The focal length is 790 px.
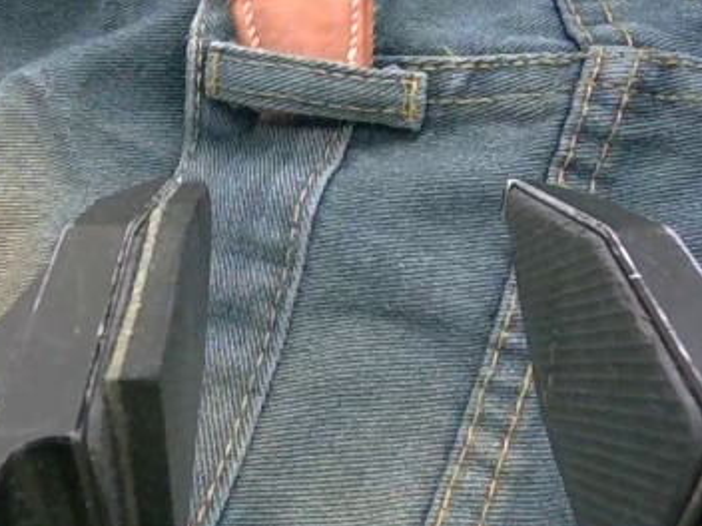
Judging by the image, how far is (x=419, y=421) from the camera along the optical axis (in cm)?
15.8

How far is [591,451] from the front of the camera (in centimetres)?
8.4

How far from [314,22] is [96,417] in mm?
144

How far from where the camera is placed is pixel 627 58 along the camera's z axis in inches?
7.67

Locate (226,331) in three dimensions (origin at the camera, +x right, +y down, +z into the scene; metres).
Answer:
(-0.026, 0.014, 0.163)

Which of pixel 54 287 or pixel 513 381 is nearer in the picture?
pixel 54 287

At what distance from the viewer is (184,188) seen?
9.2 cm

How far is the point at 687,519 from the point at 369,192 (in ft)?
0.399

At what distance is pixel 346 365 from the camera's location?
0.162 m

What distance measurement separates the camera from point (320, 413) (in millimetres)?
158

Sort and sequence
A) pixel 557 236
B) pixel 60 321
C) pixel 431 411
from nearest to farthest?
pixel 60 321
pixel 557 236
pixel 431 411

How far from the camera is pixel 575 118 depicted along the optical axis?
18.6 cm

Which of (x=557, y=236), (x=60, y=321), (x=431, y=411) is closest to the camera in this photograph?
(x=60, y=321)

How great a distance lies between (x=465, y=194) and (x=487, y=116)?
0.023 meters

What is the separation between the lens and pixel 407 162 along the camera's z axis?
0.608 ft

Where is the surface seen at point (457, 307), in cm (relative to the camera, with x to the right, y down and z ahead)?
(2.2, 0.9, 16.8)

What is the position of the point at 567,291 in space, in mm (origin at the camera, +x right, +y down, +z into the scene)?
(24, 3, 90)

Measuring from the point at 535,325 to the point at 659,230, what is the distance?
37mm

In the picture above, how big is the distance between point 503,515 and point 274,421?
0.046 meters

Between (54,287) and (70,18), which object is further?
(70,18)

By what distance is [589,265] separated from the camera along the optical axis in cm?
8.2

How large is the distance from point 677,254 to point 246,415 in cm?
9.8
